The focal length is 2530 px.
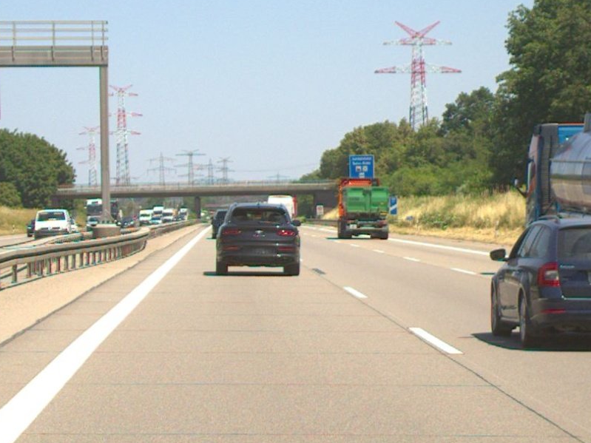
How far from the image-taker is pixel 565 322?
26766mm

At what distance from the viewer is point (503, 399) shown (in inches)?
817

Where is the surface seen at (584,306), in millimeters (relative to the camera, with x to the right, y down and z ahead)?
(2978, 870, 26146)

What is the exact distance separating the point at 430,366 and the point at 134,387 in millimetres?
4160

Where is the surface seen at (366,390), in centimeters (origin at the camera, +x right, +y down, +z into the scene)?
(60, 141, 2127)

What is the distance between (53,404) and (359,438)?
3548mm

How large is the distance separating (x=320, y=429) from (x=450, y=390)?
4.06 m

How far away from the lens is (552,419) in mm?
18727

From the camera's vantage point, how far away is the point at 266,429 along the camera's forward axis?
17748 mm

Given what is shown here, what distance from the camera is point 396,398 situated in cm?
2074

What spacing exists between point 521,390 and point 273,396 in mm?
2380

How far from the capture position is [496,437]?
1733 centimetres

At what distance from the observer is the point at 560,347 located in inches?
1058

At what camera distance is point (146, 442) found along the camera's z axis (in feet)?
54.7

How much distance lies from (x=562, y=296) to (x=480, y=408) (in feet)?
25.1

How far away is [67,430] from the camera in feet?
57.3

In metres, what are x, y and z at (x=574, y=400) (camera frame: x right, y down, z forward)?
(2.28, 1.46, 20.75)
